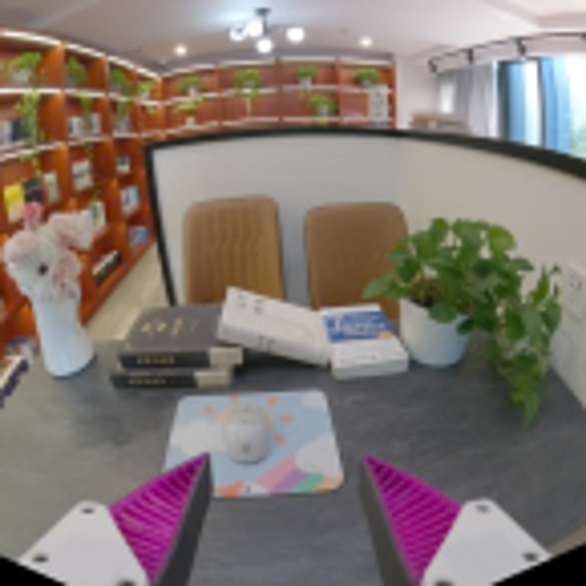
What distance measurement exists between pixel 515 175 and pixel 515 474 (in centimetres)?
67.8

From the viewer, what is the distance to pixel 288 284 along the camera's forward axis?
67.55 inches

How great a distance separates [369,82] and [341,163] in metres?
3.630

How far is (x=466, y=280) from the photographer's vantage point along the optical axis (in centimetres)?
49.7

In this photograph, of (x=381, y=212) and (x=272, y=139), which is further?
(x=272, y=139)

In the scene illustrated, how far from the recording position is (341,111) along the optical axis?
4342mm

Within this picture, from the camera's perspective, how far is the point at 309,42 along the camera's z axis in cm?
353.4

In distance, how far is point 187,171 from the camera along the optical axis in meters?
1.483

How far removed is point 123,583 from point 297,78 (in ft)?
16.639

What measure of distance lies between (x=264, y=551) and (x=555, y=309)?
570 mm

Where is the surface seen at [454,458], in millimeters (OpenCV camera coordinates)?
(241, 237, 438)

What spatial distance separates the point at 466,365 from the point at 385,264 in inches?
28.18

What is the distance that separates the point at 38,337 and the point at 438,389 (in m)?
2.229

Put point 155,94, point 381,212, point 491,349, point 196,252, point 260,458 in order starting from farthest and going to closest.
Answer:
point 155,94
point 196,252
point 381,212
point 491,349
point 260,458

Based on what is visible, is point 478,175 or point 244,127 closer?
point 478,175

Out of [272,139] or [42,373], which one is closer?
[42,373]

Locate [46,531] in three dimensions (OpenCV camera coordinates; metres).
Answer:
(-0.343, 0.324, 0.308)

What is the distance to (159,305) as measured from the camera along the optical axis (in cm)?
265.6

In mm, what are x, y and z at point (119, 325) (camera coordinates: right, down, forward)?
(-1284, 221, 2392)

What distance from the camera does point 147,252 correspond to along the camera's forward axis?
152.65 inches

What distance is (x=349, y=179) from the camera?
1.540 meters

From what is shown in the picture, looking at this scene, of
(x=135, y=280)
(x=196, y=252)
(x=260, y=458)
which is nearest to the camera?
(x=260, y=458)

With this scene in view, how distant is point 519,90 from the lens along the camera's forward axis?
101.68 inches
